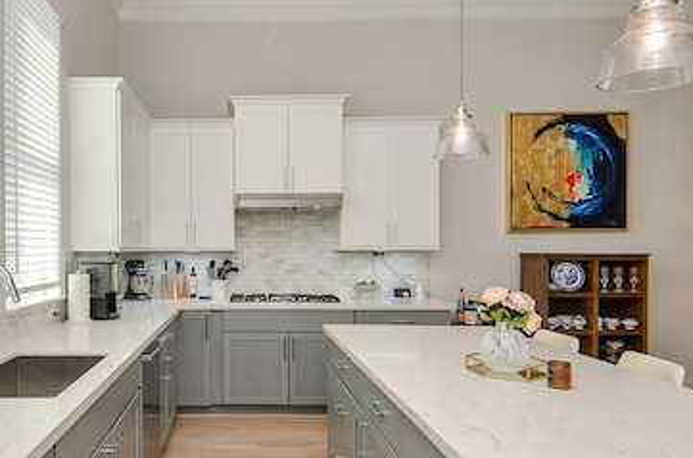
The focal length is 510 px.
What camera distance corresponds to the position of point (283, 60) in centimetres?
476

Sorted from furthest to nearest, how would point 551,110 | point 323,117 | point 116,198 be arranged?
point 551,110, point 323,117, point 116,198

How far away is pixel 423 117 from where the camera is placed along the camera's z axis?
468cm

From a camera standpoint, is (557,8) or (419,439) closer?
(419,439)

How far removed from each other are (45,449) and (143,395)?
4.49 ft

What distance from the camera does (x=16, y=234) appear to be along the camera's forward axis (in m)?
2.26

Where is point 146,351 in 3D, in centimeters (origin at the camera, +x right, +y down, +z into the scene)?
(-107, 66, 253)

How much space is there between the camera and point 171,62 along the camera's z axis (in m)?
4.56

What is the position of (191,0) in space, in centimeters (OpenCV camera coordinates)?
(-142, -203, 452)

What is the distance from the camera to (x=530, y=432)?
1352mm

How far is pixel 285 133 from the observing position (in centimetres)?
430

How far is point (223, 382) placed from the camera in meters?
3.88

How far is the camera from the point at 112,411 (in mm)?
1757

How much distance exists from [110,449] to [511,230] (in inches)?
162

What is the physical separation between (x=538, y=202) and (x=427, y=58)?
5.41 ft

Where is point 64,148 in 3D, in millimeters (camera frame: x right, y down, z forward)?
(-1770, -509, 2944)

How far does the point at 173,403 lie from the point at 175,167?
197 centimetres

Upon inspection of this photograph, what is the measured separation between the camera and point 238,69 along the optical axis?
15.4 feet

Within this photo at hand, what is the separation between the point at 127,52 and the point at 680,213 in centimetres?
525

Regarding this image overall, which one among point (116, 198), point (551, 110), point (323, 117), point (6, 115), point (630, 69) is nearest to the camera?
point (630, 69)

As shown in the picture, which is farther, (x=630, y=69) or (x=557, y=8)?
(x=557, y=8)

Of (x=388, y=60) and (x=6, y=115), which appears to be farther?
(x=388, y=60)

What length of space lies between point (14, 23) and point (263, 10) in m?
2.66
